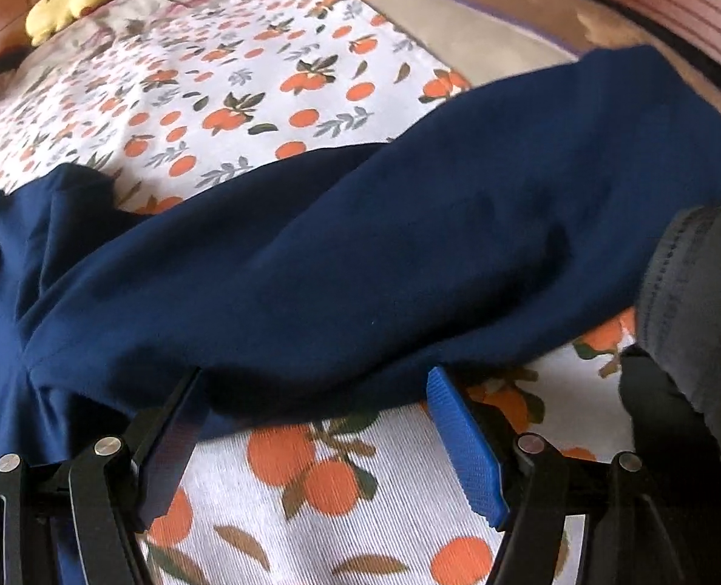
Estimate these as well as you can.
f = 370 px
Measured from the camera, the sheet seen at <320, 499> is 0.112 m away.
Measured from the camera, the surface at <525, 364> is 0.125 m away.
With the surface at <625, 310> set to zero depth, the surface at <88, 34> sits at 0.545 m.
Of the surface at <143, 502> and the surface at <333, 29>, the more remote from the camera is the surface at <333, 29>.
Measured from the camera, the closer of the surface at <28, 293> and the surface at <595, 390> is the surface at <595, 390>.
The straight-line distance between the surface at <333, 29> and the sheet seen at <320, 499> is 0.360 m.
